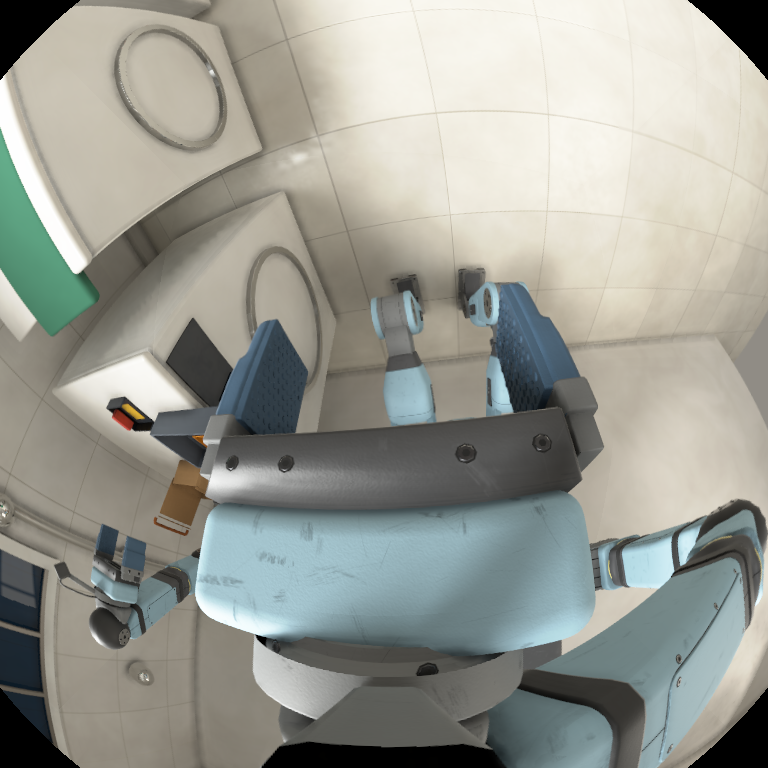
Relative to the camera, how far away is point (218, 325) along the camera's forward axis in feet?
1.930

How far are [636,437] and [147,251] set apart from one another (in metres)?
2.625

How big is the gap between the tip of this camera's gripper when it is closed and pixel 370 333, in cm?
143.9

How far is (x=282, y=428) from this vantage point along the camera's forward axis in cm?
11.8

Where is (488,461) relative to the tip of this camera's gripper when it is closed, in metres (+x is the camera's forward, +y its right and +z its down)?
(-0.070, 0.019, 0.040)

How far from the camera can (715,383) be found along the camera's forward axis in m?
1.088

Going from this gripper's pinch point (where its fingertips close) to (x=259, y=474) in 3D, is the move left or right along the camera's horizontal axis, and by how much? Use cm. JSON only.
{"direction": "left", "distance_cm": 3.5}

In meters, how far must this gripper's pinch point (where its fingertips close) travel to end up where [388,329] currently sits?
0.717

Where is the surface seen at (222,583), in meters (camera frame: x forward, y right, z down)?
(0.051, -0.038, 0.047)

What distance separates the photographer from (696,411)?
41.52 inches

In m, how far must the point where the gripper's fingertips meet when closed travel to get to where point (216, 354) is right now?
0.577

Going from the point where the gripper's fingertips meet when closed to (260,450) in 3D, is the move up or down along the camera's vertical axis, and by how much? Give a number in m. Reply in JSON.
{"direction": "down", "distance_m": 0.041}

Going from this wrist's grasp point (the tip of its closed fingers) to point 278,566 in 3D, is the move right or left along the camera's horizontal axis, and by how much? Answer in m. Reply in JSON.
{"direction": "left", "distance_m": 0.026}

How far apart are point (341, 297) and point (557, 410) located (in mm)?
1386

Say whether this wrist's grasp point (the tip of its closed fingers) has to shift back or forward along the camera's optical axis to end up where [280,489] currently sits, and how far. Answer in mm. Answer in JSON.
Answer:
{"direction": "back", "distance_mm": 64}

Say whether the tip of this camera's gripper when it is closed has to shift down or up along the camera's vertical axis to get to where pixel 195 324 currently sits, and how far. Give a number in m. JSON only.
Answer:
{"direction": "up", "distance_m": 0.098}

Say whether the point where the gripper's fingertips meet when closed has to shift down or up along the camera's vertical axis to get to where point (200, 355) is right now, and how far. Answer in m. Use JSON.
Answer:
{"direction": "up", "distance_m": 0.035}

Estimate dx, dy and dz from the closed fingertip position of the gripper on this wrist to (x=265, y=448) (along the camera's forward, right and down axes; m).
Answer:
(-0.056, -0.035, 0.040)

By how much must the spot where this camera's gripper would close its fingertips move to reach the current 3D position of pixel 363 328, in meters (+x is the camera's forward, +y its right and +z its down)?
(1.389, -0.110, -0.266)

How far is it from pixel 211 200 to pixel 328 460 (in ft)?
4.457
